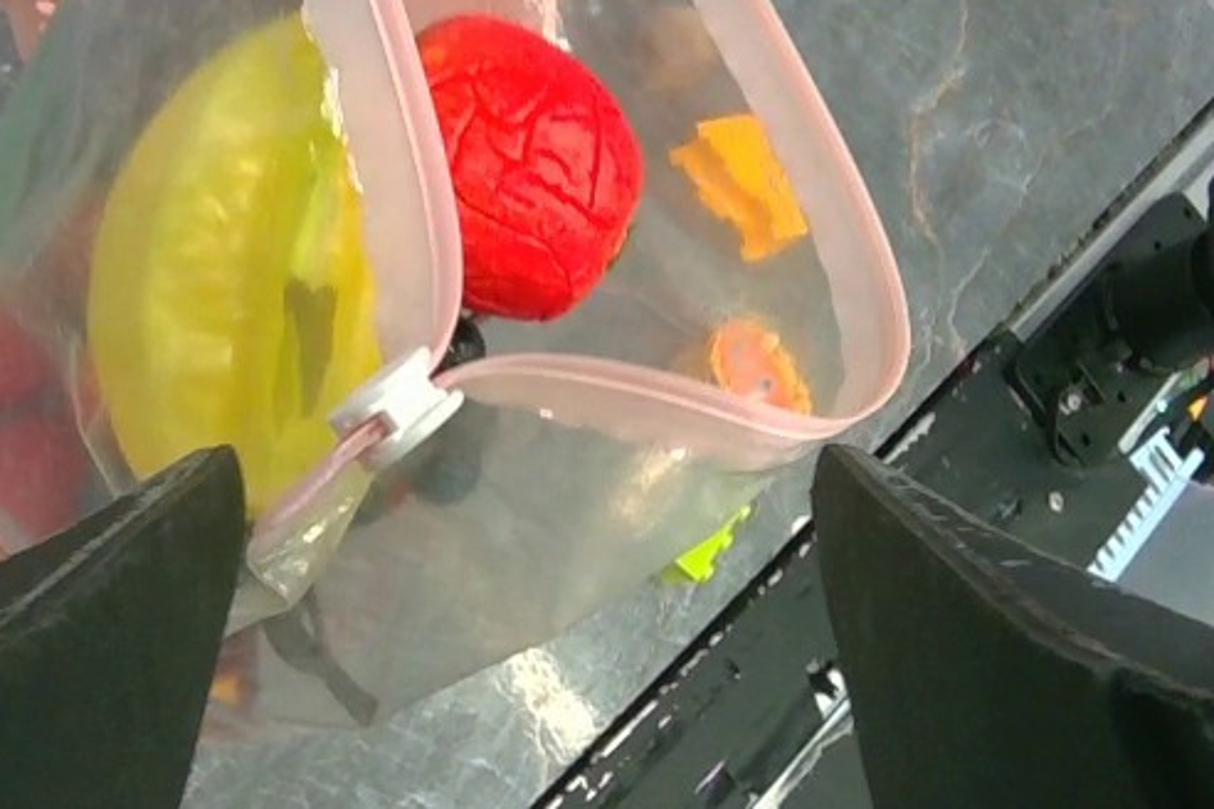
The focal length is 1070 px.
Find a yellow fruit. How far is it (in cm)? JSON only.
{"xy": [218, 265], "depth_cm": 17.5}
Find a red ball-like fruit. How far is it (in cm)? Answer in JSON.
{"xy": [534, 166], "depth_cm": 22.0}
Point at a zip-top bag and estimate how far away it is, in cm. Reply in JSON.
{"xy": [563, 524], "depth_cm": 18.4}
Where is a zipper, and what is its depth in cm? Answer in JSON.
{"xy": [366, 104], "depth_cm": 15.1}
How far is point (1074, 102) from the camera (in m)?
0.65
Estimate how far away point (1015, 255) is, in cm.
58.9
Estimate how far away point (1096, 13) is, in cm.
67.9
